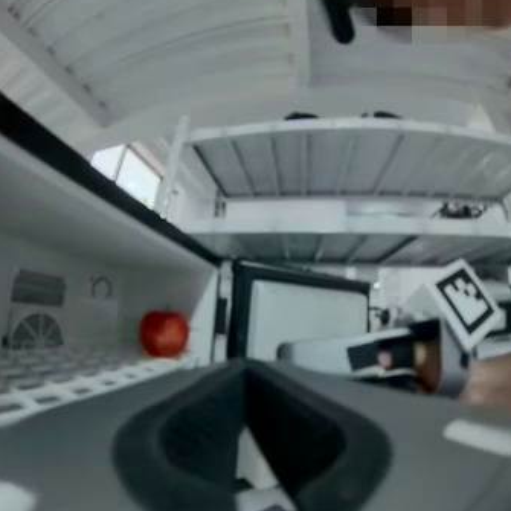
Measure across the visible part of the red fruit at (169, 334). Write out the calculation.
Actual size ≈ 7.1 cm
Opposite edges: (139, 334), (188, 334)
Apparent size = 188 - 139 = 49 px
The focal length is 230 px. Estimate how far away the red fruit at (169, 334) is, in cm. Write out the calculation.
Distance = focal length × actual size / apparent size = 230 × 7.1 / 49 = 33.3 cm
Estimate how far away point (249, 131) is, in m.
0.843
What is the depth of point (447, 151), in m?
0.759
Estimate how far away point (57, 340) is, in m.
0.277
